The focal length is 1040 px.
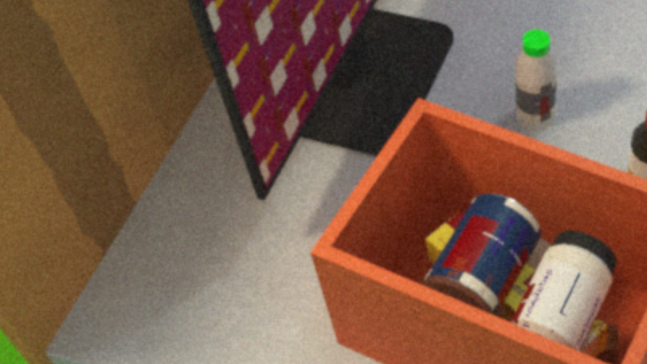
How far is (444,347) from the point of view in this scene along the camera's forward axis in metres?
0.93

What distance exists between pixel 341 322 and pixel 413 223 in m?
0.14

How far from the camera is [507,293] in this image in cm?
93.7

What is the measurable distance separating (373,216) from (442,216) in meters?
0.16

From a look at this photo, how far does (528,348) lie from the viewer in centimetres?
84.4

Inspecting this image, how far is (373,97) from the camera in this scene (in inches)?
48.99

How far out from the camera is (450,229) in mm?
1004

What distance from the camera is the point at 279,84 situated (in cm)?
105.1

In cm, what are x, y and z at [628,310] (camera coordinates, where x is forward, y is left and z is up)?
(102.8, -30.8, -13.1)

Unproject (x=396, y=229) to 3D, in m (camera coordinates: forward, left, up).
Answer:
(1.056, -0.074, -0.048)

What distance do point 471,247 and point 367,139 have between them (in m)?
0.31

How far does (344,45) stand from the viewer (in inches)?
46.50

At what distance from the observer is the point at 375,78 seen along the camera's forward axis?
126.3 centimetres

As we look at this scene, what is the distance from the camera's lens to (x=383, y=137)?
3.952ft

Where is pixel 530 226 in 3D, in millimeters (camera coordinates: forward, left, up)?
(953, -191, -42)
